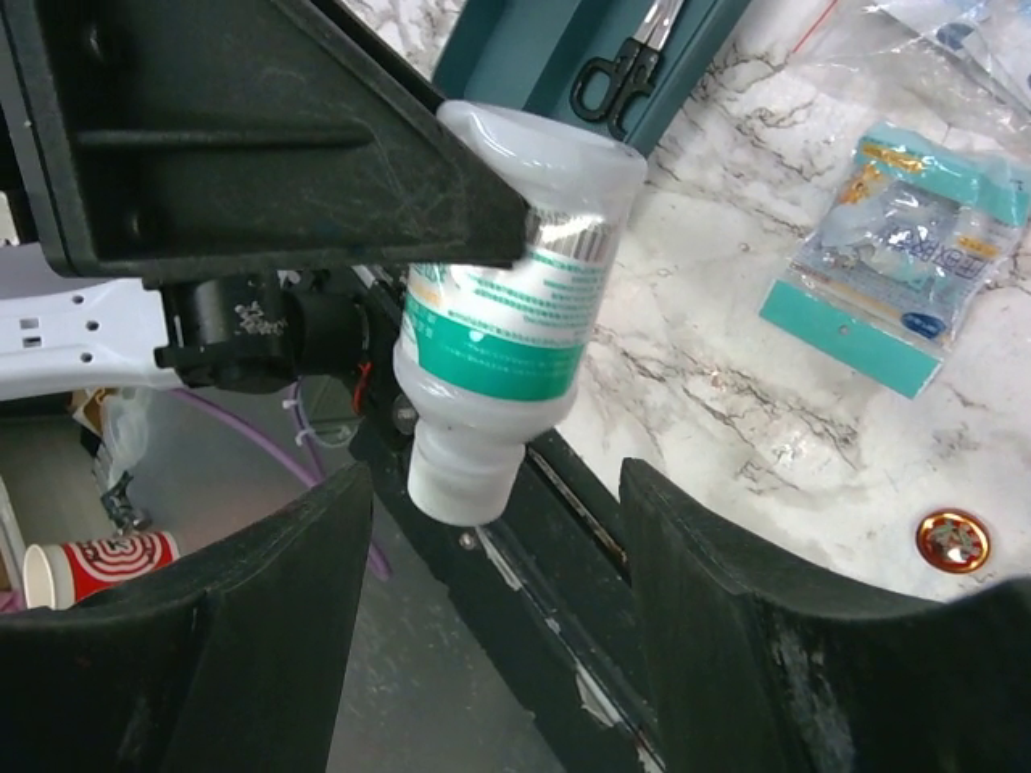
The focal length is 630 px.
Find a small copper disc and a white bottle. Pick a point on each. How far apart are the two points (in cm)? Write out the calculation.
Small copper disc: pixel (954, 543), depth ≈ 25.7 cm
White bottle: pixel (492, 345), depth ≈ 13.2 cm
Gap in the image plane ≈ 19.8 cm
Depth gap = 25.7 - 13.2 = 12.5 cm
Straight-line distance = √(gap in the image plane² + depth gap²) = √(19.8² + 12.5²) = 23.4 cm
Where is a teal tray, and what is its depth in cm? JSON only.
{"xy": [517, 55], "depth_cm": 38.9}
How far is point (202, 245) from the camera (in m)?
0.120
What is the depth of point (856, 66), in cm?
27.6
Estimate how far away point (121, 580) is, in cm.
64.1
